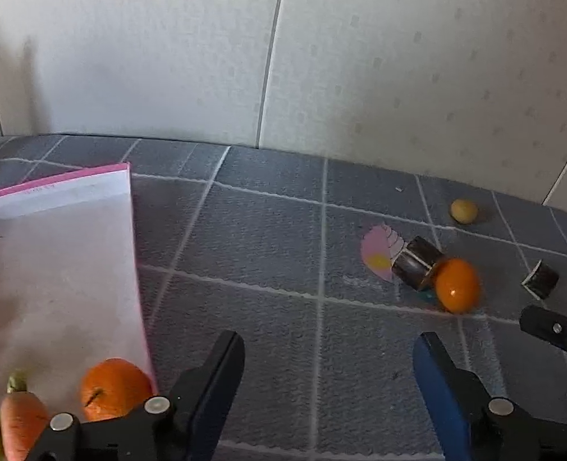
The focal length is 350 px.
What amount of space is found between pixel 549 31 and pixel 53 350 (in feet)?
1.701

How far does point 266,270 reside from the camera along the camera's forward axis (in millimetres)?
245

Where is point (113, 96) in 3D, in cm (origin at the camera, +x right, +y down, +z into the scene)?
(-19.9, -15.4, 34.2)

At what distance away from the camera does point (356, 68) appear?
0.313m

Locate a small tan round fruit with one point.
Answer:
(463, 210)

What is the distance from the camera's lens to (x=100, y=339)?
0.185 metres

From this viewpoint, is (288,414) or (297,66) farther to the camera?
(297,66)

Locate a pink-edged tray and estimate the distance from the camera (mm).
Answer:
(50,259), 223 mm

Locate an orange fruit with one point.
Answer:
(456, 286)

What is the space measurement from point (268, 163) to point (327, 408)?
247mm

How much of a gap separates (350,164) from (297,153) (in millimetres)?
60

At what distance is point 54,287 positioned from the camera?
206 mm

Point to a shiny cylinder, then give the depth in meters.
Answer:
(415, 269), 0.229 meters

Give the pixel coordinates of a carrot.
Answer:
(22,422)

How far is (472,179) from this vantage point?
14.94 inches

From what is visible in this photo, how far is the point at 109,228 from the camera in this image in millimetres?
254

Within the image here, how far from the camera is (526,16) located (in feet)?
0.782

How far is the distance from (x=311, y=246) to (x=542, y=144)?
0.329 m

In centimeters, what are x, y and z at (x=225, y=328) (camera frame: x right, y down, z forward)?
(-3.7, 6.0, 20.6)

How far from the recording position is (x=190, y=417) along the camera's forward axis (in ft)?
0.231

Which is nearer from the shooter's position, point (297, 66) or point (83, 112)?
point (297, 66)

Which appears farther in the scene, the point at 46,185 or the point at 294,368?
the point at 46,185
